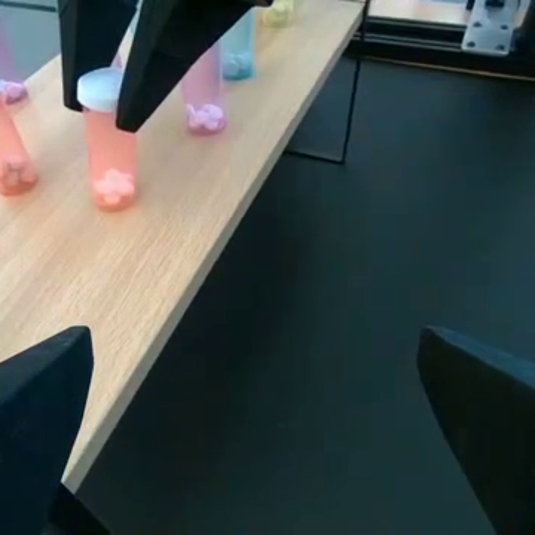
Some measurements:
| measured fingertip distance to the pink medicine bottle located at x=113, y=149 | 0.144m |
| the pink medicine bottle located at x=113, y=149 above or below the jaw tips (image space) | above |
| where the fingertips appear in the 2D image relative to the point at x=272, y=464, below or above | above |
